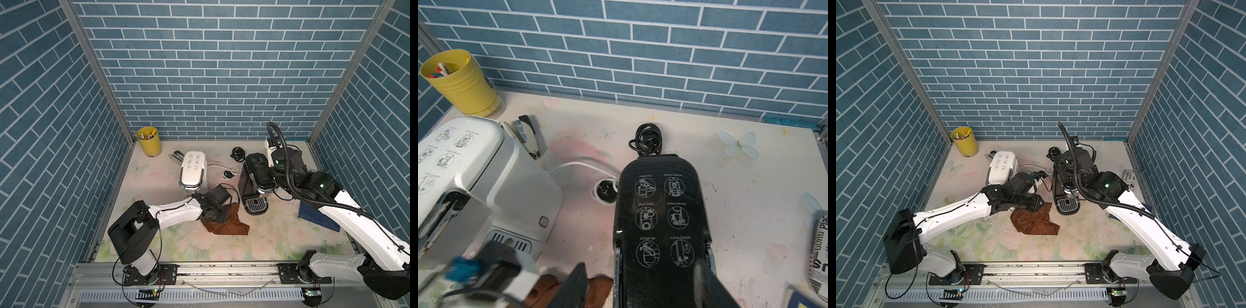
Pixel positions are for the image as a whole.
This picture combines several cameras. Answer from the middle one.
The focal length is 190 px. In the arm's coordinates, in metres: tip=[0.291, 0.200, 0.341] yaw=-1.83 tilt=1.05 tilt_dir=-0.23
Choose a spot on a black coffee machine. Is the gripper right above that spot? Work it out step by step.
Black coffee machine: at (658, 206)
Spot straight below the gripper: (640, 281)
Error right in the image ≈ 0.019 m
Error up in the image ≈ 0.064 m
Image right, in the arm's axes = (cos(yaw), sin(yaw)) = (cos(-1.83), sin(-1.83)) = (-0.256, -0.967)
Image up, in the arm's axes = (-sin(yaw), cos(yaw)) = (0.967, -0.256)
Move = error right × image right + error up × image up = 0.019 × (-0.256, -0.967) + 0.064 × (0.967, -0.256) = (0.057, -0.035) m
Goal = tip + move = (0.291, 0.200) + (0.057, -0.035) = (0.348, 0.165) m
Length of the move = √(0.057² + (-0.035)²) = 0.067 m
Lined up (within 0.02 m)? 0.067 ≥ 0.02, so no
